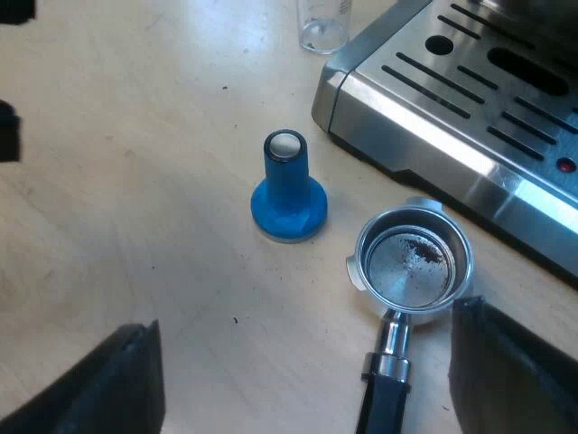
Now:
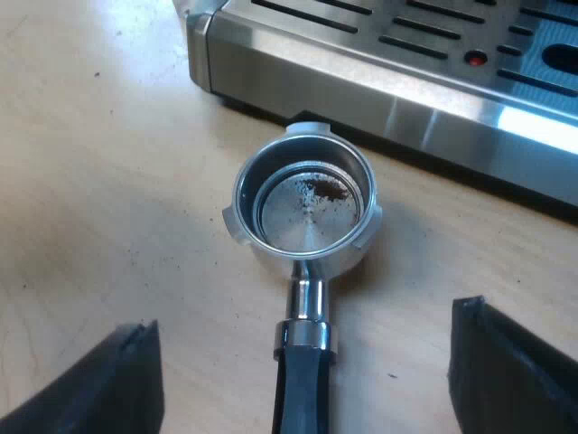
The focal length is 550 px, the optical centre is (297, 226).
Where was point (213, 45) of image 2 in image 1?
[342, 98]
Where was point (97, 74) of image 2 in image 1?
[224, 87]
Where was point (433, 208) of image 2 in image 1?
[500, 274]
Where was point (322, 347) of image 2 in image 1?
[402, 380]
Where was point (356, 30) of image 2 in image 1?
[469, 116]
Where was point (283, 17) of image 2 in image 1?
[408, 89]
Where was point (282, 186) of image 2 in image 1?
[389, 241]
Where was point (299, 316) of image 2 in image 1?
[386, 350]
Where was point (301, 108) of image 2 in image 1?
[405, 166]
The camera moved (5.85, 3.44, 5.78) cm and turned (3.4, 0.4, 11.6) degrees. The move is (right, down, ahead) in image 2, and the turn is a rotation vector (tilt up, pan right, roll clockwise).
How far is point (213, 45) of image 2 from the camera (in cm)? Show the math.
In image 1: (342, 98)
Lens distortion: small
Corrected for the turn = (342, 98) rotated by (-3.4, -0.4, -11.6) degrees = (315, 126)
Parallax in x = 315 − 213 = 102 px
Pixels from centre = 315 − 297 = 18 px
Depth = (focal length × move right − pixels from centre × move ahead) ÷ parallax = (550 × 5.85 − 18 × 5.78) ÷ 102 = (3217.5 − 104.04) ÷ 102 = 3113.46 ÷ 102 = 30.5 cm
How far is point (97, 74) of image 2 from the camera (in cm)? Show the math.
In image 1: (224, 87)
Lens distortion: small
Corrected for the turn = (224, 87) rotated by (-3.4, -0.4, -11.6) degrees = (198, 139)
Parallax in x = 198 − 97 = 101 px
Pixels from centre = 198 − 297 = -99 px
Depth = (focal length × move right − pixels from centre × move ahead) ÷ parallax = (550 × 5.85 − (-99) × 5.78) ÷ 101 = (3217.5 − (-572.22)) ÷ 101 = 3789.72 ÷ 101 = 37.5 cm
